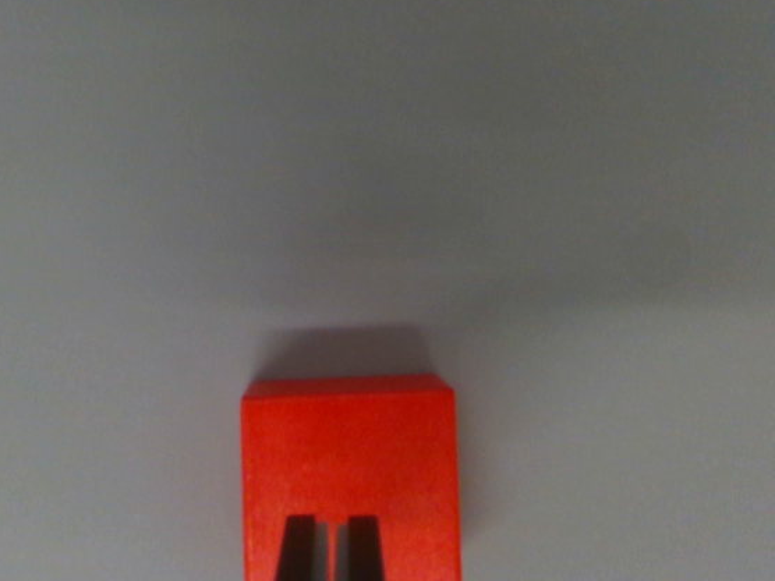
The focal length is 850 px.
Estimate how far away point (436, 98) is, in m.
0.19
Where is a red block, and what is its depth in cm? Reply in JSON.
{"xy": [336, 449], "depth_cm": 17.2}
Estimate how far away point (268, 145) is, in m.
0.19
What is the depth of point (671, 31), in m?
0.19
